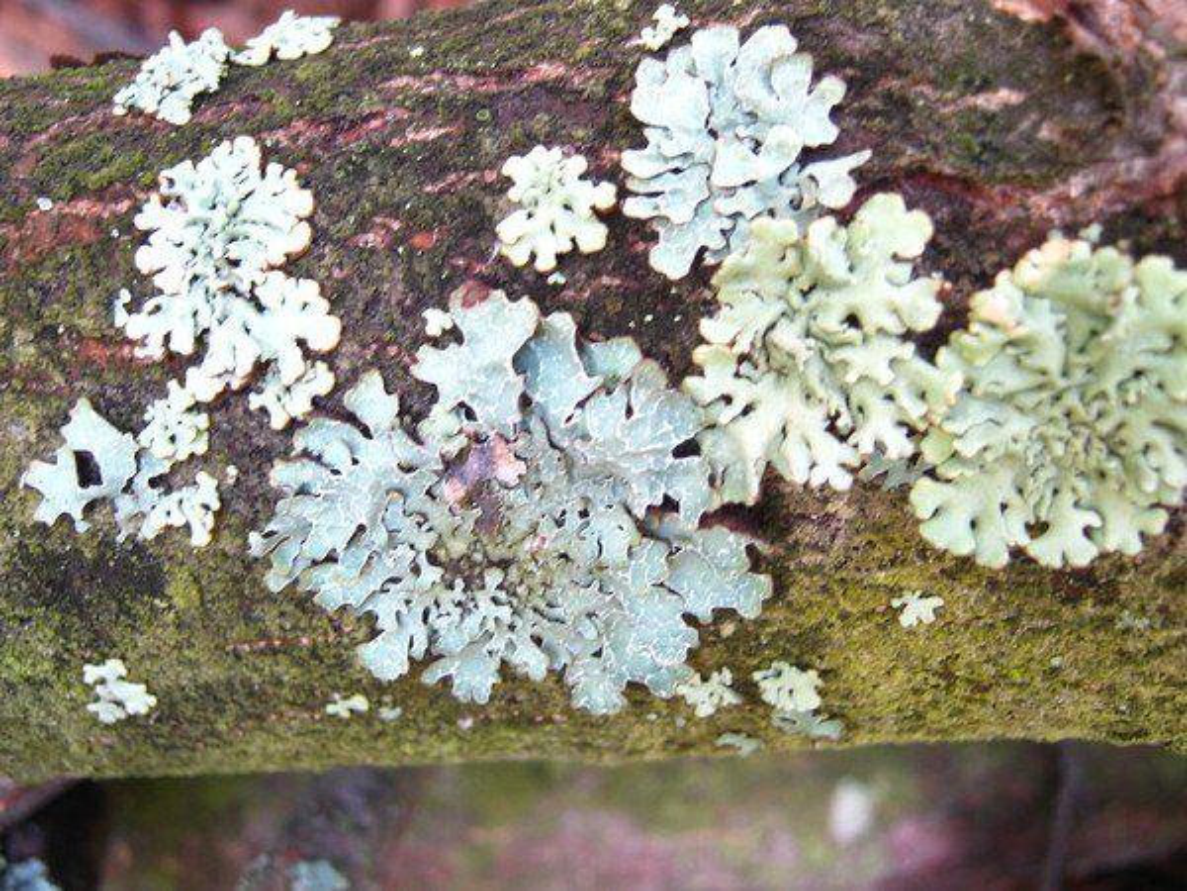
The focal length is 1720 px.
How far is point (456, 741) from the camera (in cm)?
18.6
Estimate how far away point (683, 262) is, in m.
0.152
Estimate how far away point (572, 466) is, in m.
0.156
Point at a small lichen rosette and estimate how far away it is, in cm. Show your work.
Pixel: (513, 515)
Edges: (275, 480), (766, 579)
Apparent size = √((766 - 275)² + (579 - 480)²) = 501 px
Physical size ≈ 4.6 cm
Distance from the camera = focal length · physical size / apparent size = 1720 · 4.6 / 501 = 15.8 cm
